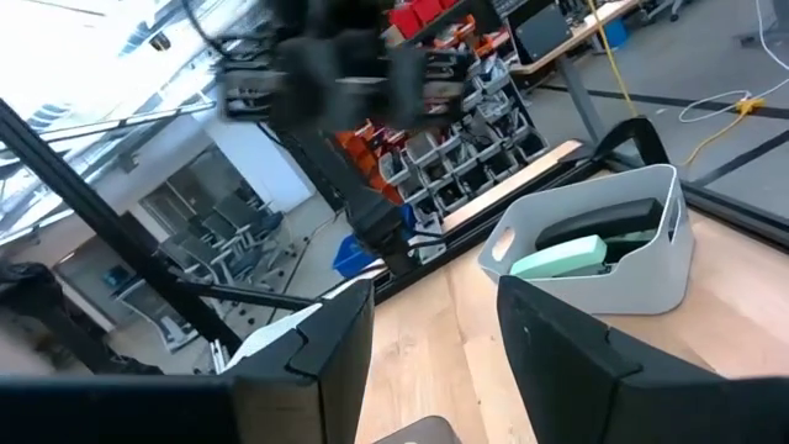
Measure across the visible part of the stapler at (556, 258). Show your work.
True size ~ 10.8 cm
Endpoints: (512, 265), (606, 252)
Size in the image = sqrt((606 - 512)**2 + (265 - 252)**2) = 95 px
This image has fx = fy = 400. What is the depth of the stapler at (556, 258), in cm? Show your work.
Distance = focal length * true size / size in the image = 400 * 10.8 / 95 = 45.5 cm
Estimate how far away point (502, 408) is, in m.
0.383
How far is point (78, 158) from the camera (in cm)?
423.6
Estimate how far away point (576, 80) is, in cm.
237.9
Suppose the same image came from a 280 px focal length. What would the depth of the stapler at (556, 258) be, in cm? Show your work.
Distance = focal length * true size / size in the image = 280 * 10.8 / 95 = 31.8 cm
